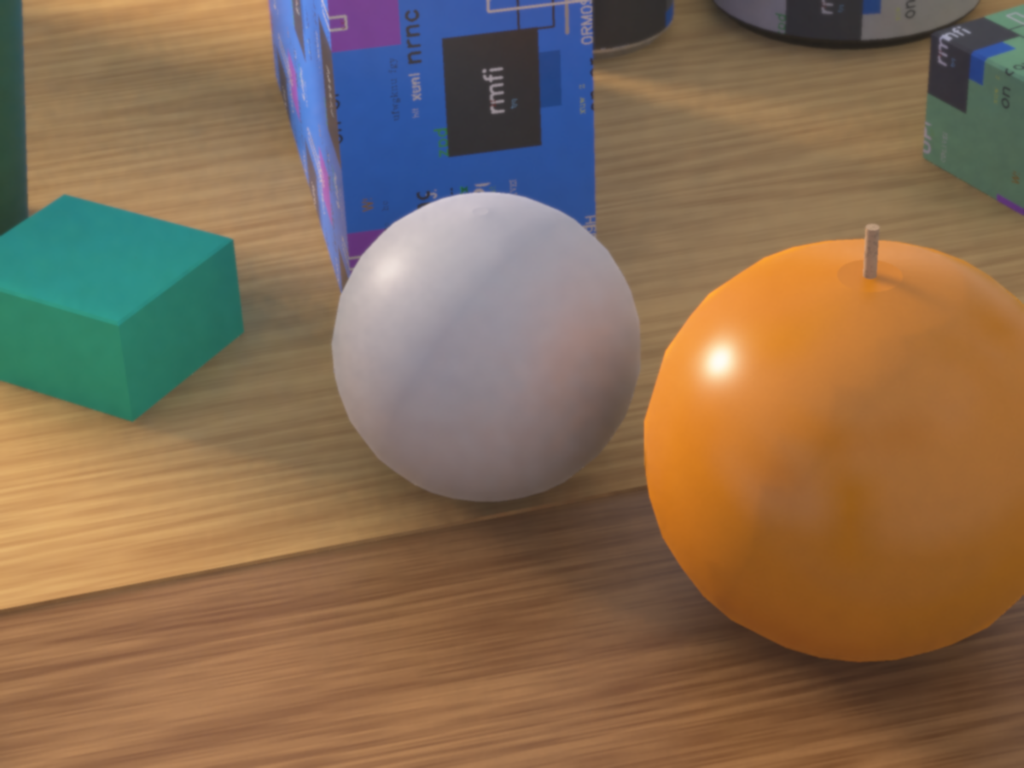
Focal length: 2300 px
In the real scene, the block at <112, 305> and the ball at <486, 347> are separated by 108 mm, point to point.
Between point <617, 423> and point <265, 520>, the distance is 79 mm.
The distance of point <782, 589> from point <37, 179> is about 297 mm.
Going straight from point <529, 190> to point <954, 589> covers 171 mm.
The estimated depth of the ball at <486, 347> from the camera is 457 mm.
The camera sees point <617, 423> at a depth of 482 mm.
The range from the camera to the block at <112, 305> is 522 mm.
